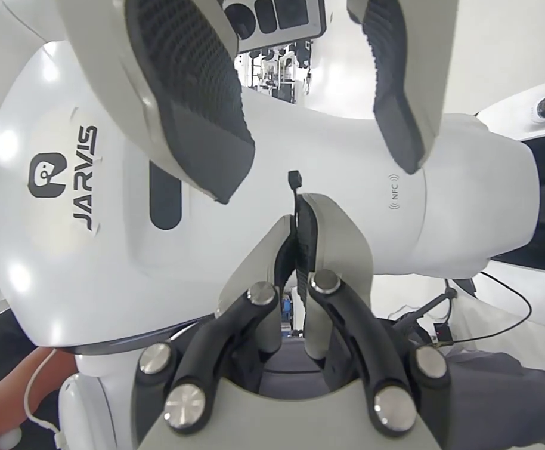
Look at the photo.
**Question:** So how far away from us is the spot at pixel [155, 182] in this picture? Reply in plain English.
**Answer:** 21.7 cm from the camera.

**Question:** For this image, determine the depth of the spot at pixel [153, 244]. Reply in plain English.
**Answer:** 21.7 cm from the camera.

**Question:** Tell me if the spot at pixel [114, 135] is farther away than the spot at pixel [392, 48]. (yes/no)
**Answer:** yes

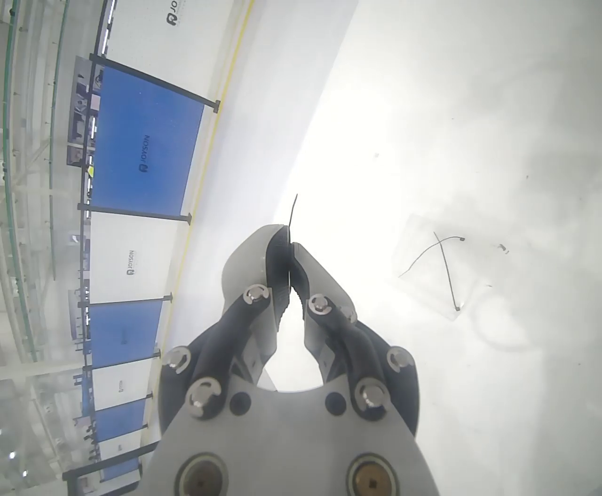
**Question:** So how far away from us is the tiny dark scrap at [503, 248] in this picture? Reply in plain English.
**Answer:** 23.1 cm from the camera.

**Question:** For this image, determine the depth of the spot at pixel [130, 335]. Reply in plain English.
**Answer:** 355.1 cm from the camera.

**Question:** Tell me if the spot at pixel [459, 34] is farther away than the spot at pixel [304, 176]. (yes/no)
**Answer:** no

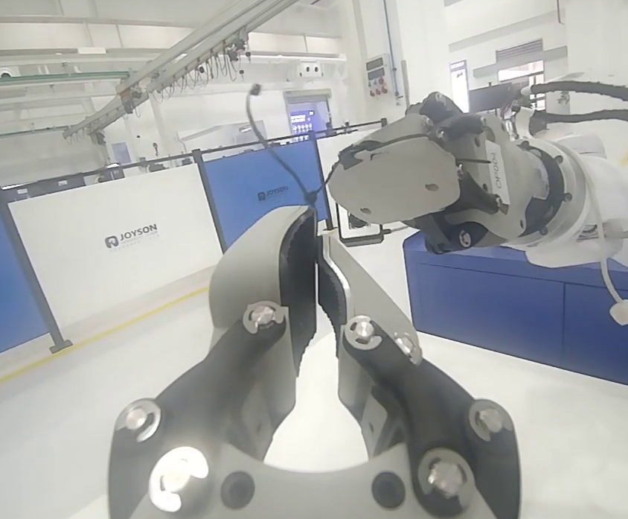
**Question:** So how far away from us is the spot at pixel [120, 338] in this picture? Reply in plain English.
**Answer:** 259.0 cm from the camera.

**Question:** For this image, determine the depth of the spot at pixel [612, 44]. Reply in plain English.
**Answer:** 525.4 cm from the camera.

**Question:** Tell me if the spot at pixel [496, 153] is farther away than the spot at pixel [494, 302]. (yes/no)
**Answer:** no

